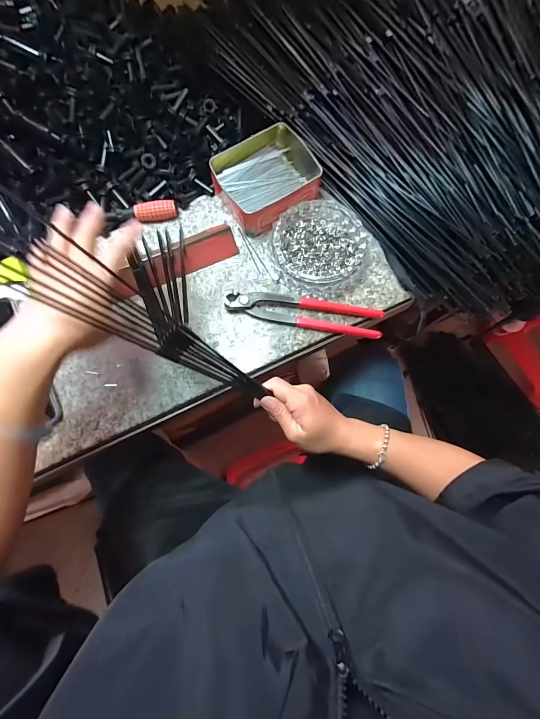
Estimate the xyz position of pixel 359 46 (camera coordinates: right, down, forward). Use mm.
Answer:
(119, -417, 421)

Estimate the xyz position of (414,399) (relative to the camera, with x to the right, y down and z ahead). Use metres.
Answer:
(0.549, 0.150, 1.198)

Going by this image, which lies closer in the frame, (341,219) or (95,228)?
(95,228)

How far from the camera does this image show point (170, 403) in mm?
385

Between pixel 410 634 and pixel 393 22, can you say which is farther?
pixel 393 22

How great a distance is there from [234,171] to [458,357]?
1.105 metres

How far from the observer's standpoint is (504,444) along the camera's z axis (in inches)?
45.71

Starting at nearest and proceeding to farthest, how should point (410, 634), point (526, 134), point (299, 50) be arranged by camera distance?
point (410, 634) → point (526, 134) → point (299, 50)

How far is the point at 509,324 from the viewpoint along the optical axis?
3.574ft

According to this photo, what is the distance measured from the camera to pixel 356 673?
0.172 metres

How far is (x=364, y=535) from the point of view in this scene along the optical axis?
26.7 cm

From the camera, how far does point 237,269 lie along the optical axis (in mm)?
425

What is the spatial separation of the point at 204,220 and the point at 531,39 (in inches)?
18.08

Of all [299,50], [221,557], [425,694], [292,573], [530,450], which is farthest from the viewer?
[530,450]

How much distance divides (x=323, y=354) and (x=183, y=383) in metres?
0.691

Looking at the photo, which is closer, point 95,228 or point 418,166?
point 95,228

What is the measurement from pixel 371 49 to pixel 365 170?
6.26 inches

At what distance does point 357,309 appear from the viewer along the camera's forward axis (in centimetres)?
40.8

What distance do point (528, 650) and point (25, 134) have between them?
67.1 cm

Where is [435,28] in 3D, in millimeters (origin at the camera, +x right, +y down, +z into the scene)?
(208, -415, 396)

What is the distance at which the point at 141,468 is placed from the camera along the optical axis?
501mm

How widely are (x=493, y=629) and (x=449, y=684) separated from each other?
42mm

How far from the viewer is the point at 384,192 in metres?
0.421
